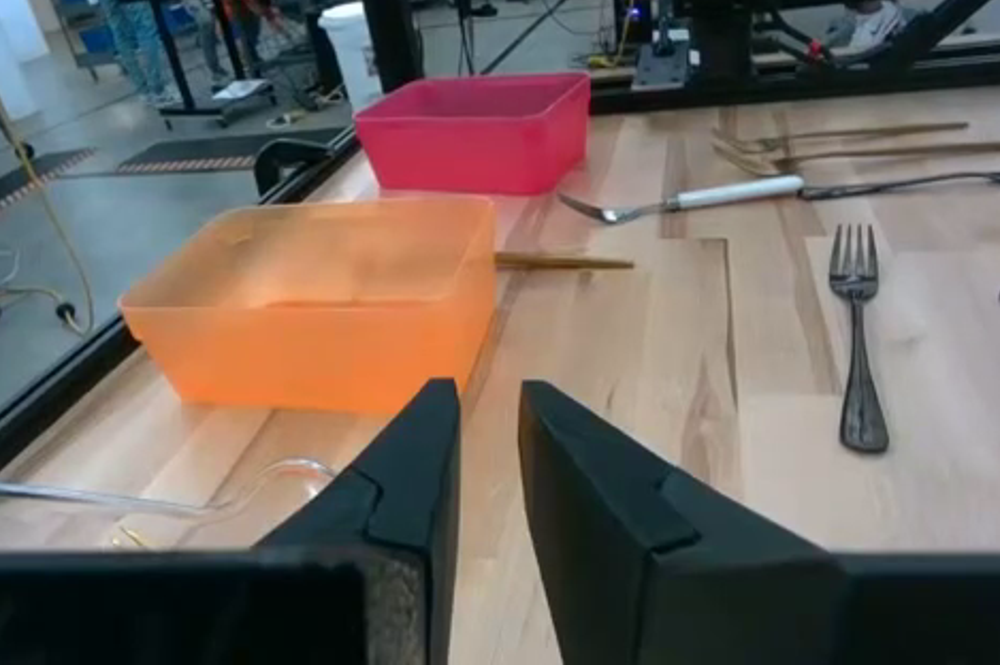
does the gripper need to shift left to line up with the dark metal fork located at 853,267 No.
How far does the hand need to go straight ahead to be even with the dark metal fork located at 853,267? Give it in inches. About 10.6in.
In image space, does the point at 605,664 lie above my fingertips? No.
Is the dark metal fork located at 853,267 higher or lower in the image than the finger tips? Higher.
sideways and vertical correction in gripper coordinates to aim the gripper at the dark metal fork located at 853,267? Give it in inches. Right 9.0in; down 2.6in.
